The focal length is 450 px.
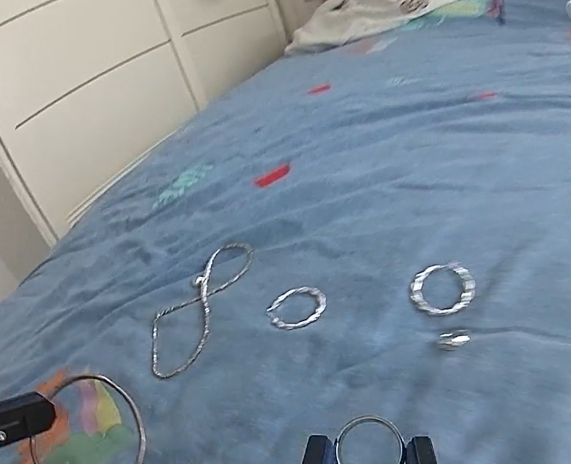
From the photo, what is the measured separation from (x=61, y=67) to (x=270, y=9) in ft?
3.584

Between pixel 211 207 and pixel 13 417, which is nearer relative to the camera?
pixel 13 417

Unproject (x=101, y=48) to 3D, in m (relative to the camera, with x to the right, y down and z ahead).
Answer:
(-0.580, -0.588, 1.228)

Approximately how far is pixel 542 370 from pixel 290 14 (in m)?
2.070

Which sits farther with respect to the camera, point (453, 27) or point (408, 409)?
point (453, 27)

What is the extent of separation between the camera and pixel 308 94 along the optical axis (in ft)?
2.755

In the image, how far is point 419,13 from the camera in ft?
3.841

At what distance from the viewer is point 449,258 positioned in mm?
302

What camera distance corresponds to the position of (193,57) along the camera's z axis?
60.85 inches

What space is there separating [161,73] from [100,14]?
1.046 ft

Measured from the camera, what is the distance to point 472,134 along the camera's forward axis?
46.6 centimetres

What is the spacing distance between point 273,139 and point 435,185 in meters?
0.322

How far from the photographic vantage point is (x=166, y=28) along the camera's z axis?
1.427m

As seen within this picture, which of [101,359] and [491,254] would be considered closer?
[491,254]

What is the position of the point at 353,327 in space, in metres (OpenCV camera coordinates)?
(0.044, 0.062, 0.283)

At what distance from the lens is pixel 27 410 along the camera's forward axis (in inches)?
7.71

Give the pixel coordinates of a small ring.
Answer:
(370, 452)

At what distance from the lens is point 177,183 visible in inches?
25.99
